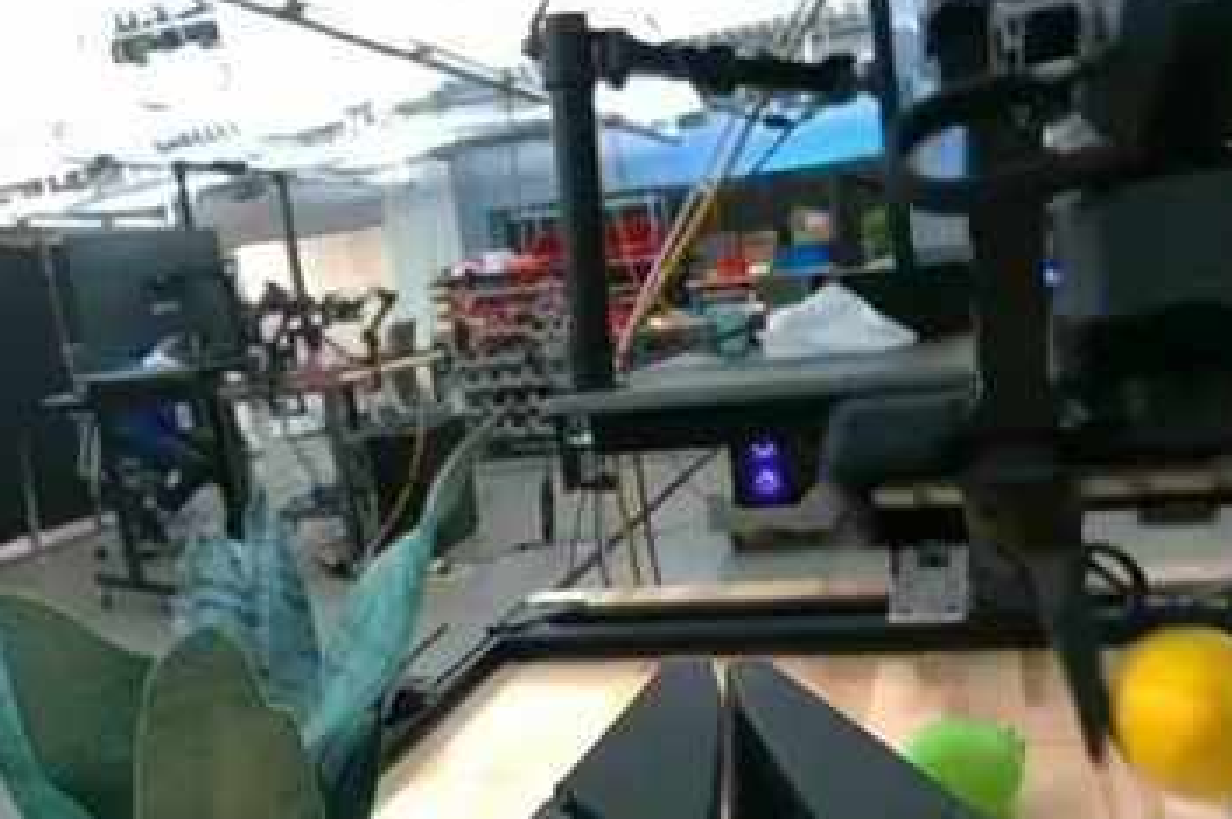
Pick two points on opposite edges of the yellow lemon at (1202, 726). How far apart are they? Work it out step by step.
Actual size ≈ 4.3 cm
Opposite edges: (1202, 628), (1202, 796)
Size in pixels = 796 - 628 = 168 px
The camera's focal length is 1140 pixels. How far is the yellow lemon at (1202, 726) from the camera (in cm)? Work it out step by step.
Depth = focal length × actual size / size in pixels = 1140 × 4.3 / 168 = 29.2 cm
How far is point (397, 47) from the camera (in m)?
4.974
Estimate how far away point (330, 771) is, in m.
0.325
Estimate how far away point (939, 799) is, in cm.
7.5
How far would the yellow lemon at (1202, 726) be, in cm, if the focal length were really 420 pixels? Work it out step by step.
Depth = focal length × actual size / size in pixels = 420 × 4.3 / 168 = 10.8 cm
